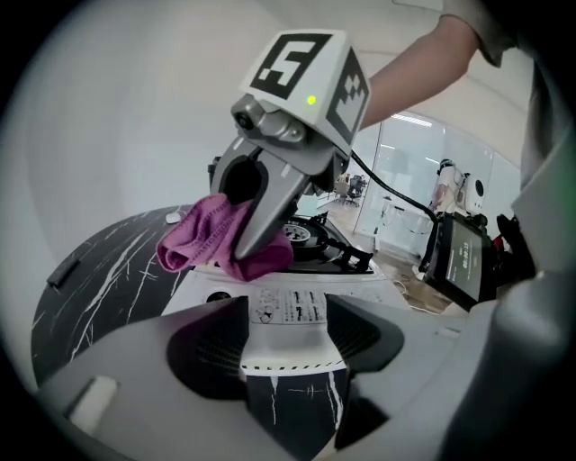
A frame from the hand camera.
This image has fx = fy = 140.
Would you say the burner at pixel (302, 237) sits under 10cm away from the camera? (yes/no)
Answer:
no
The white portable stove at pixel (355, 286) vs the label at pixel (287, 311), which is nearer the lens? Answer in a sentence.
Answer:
In the comparison between the white portable stove at pixel (355, 286) and the label at pixel (287, 311), the closer to the camera is the label.
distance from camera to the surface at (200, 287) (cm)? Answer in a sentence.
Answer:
In this image, the depth of the surface at (200, 287) is roughly 11cm.
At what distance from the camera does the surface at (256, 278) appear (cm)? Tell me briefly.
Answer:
The surface at (256, 278) lies at roughly 14cm from the camera.
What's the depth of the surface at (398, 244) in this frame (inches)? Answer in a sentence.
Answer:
In this image, the depth of the surface at (398, 244) is roughly 80in.
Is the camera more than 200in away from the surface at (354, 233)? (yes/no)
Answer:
no
